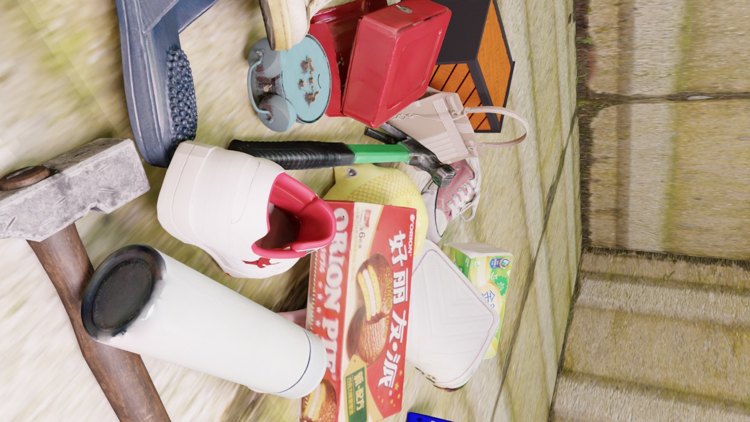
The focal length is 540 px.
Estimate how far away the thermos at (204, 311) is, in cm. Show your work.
Edges: (87, 283), (326, 362)
Real span parallel to the image plane ≈ 20.0 cm
Span in the image = √((326 − 87)² + (362 − 283)²) = 252 px
Depth = focal length × real span / span in the image = 540 × 20.0 / 252 = 42.9 cm
